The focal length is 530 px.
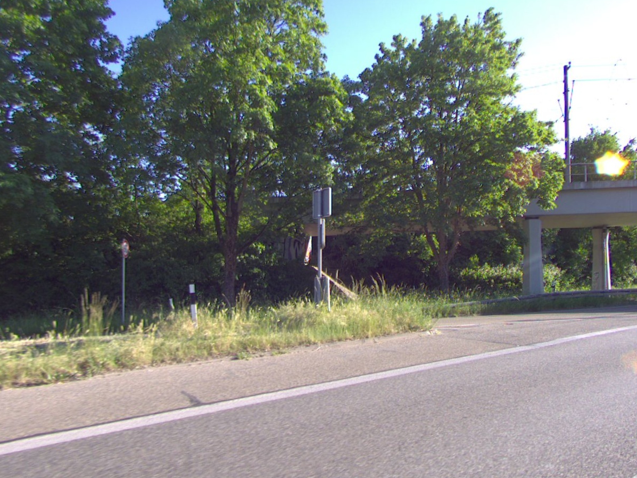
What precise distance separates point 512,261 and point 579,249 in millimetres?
11248

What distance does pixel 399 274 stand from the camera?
4428cm

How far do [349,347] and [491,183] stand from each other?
1838 centimetres

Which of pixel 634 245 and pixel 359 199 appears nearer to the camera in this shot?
pixel 359 199

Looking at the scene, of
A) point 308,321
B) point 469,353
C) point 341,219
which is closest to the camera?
point 469,353

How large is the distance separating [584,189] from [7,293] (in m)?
30.1

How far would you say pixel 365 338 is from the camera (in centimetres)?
1077

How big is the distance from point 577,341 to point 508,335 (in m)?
1.33

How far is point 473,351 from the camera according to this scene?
30.6 ft

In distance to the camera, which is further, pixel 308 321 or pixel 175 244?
pixel 175 244

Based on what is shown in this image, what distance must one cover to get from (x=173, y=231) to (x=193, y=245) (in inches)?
57.1

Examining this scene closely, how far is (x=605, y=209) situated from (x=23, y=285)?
1202 inches

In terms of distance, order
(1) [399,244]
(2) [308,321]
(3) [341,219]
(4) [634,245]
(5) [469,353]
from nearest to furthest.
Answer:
1. (5) [469,353]
2. (2) [308,321]
3. (3) [341,219]
4. (1) [399,244]
5. (4) [634,245]

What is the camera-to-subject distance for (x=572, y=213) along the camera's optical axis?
1246 inches

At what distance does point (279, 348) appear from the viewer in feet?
30.3

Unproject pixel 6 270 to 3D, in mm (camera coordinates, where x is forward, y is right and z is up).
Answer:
(23951, -14504, -1384)

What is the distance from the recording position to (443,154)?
22402mm

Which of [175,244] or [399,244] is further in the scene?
[399,244]

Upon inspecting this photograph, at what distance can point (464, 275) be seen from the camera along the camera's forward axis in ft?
130

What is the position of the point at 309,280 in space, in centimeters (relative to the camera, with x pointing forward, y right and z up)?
(2784, -47, -213)

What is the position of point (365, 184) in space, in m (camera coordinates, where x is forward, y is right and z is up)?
(26.62, 2.33, 2.61)

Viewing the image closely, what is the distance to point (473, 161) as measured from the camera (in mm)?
22780

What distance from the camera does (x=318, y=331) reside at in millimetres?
10214
